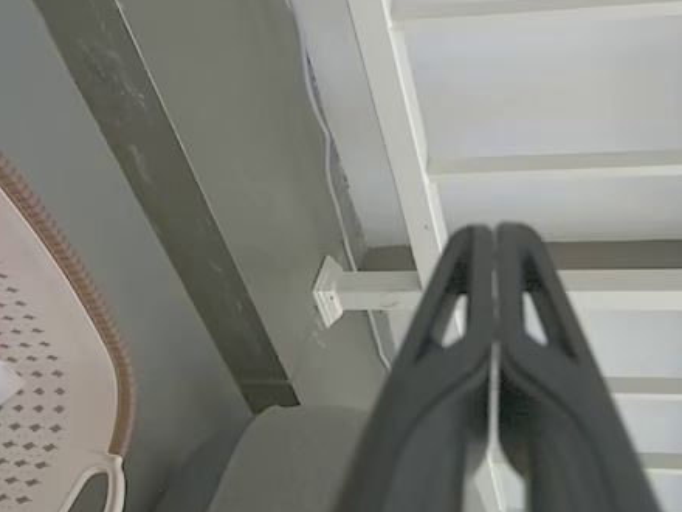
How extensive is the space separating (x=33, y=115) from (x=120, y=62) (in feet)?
0.28

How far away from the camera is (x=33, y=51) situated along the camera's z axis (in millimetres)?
666

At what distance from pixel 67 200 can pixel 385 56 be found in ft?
1.07

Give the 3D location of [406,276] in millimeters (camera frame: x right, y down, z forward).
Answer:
(90, 27, 1029)

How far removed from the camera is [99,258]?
75.0 centimetres

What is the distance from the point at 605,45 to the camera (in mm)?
954

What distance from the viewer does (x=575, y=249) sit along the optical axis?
3.848 feet

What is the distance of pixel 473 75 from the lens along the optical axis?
3.416 ft

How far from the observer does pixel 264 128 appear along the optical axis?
0.90 m

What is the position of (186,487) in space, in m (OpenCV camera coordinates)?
(-0.146, 0.222, 0.774)

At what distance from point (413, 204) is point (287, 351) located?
0.24 metres

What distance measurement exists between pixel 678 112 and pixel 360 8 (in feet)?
1.71

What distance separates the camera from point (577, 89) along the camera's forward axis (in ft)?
3.32

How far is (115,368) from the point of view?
555mm

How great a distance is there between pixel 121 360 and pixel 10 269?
9.5 cm

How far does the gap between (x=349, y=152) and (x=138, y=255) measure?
16.31 inches

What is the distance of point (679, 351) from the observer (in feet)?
3.85

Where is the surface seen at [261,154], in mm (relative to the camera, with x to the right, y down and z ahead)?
(-90, -119, 890)
